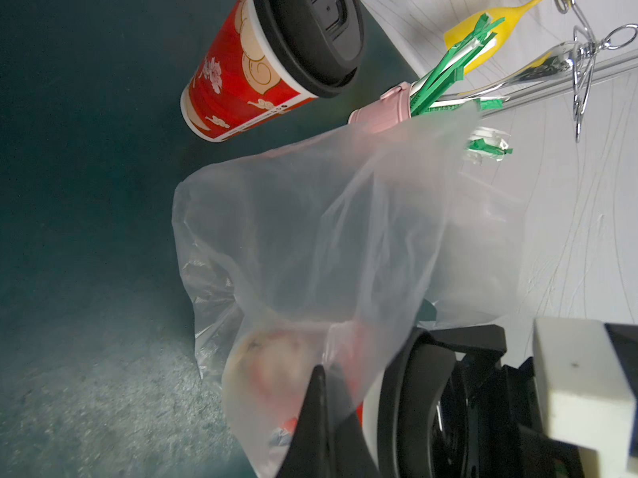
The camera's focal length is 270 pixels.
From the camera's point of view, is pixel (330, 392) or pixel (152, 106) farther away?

pixel (152, 106)

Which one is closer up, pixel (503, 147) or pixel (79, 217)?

pixel (79, 217)

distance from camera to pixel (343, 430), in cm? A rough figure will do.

7 cm

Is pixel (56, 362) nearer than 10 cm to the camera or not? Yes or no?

no

